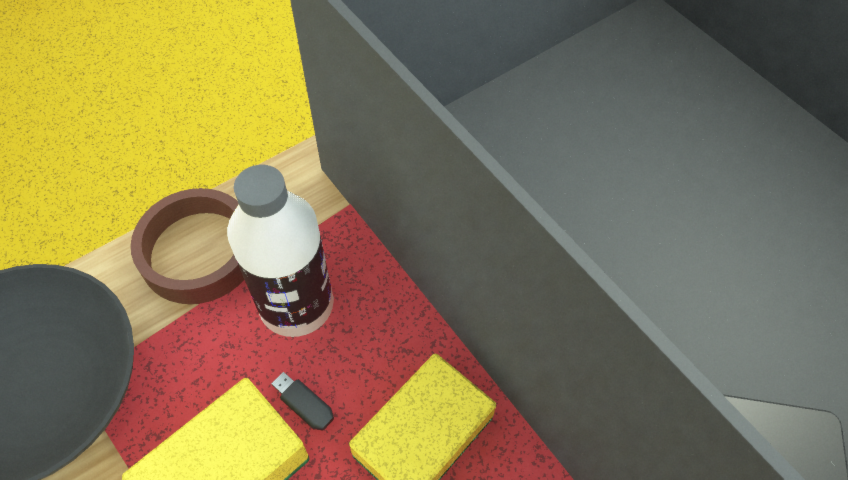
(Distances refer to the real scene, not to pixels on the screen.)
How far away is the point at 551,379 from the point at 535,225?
0.415ft

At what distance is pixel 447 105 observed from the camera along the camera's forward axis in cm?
67.6

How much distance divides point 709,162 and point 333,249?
0.333 m

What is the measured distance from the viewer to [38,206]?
1.365m

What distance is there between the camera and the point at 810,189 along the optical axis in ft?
2.064

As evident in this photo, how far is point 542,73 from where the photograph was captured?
0.697 meters

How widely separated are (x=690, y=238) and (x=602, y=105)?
152 millimetres

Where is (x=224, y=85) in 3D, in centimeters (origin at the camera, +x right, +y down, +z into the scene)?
(-41.1, -31.8, 152.4)

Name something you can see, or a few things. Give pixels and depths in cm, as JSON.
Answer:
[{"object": "bottle", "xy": [280, 253], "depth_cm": 46.1}, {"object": "sponge", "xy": [424, 425], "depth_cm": 49.1}]

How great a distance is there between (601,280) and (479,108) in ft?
1.205

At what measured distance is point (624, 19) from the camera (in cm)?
73.6

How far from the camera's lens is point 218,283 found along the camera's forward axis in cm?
55.7

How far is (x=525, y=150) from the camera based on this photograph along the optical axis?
64.9 cm

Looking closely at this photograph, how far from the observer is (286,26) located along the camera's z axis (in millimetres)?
1616

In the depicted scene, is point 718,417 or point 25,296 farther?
point 25,296

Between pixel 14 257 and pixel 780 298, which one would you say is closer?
pixel 780 298

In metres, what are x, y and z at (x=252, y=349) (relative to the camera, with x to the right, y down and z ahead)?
(-0.128, 0.081, 0.550)

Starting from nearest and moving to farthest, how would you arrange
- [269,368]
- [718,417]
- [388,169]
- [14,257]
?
[718,417] < [388,169] < [269,368] < [14,257]
